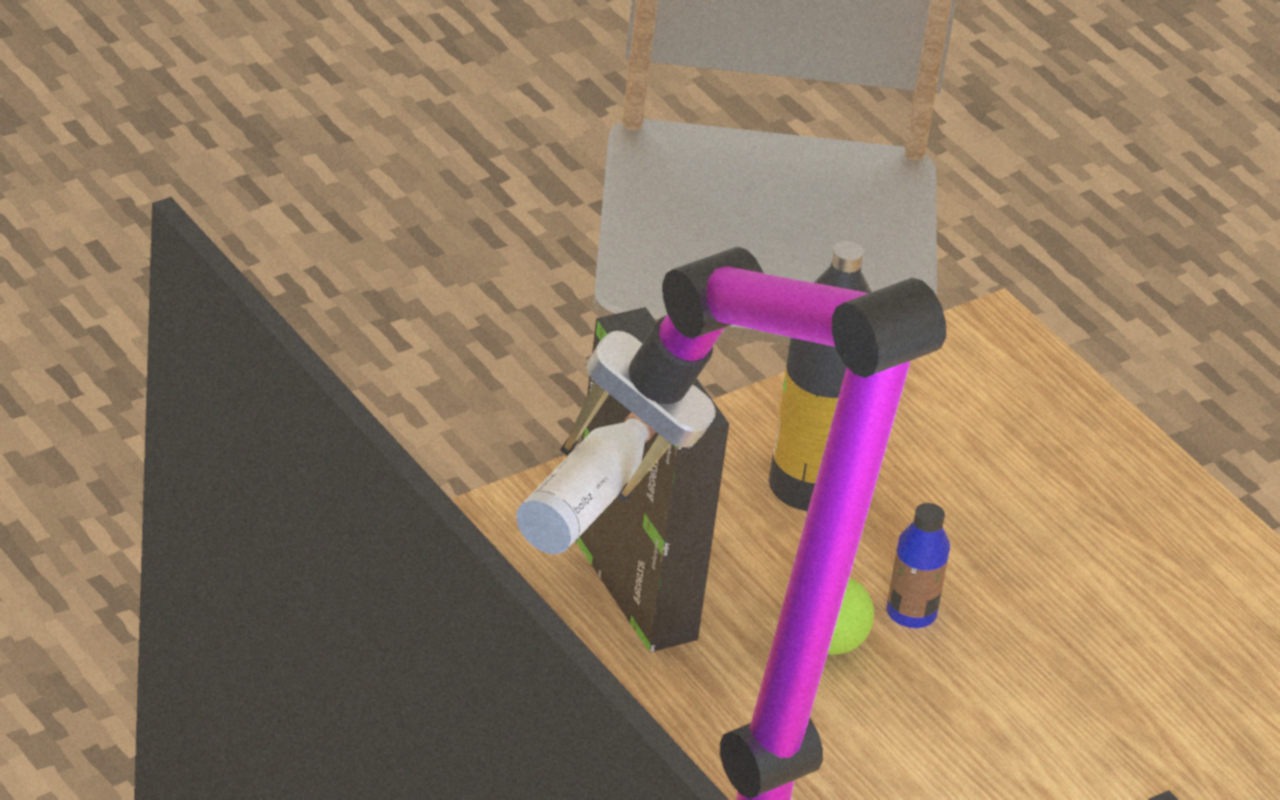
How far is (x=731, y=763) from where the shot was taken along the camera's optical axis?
12.948 ft

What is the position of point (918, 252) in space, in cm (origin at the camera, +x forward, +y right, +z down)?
(561.8, 36.2, -19.2)

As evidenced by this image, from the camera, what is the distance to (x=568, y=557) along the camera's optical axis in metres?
4.376

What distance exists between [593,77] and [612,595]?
2396 mm

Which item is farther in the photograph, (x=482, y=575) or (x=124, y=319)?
(x=124, y=319)

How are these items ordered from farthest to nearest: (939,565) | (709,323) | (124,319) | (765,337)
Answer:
(124,319), (765,337), (939,565), (709,323)

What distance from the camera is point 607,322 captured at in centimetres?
421.4

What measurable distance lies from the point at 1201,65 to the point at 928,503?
8.748 feet

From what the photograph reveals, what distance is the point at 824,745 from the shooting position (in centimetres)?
420.4

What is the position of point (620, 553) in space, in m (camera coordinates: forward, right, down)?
(4.291, -0.019, 0.153)

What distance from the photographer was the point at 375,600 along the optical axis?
3.804m

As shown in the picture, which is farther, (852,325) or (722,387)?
(722,387)

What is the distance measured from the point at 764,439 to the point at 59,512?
151.7cm

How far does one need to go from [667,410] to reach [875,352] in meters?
0.448

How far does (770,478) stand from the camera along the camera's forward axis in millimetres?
4484

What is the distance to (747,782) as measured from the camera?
3933 mm

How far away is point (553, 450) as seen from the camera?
595.2cm

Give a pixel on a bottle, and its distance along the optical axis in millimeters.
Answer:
[919, 569], 4294 millimeters
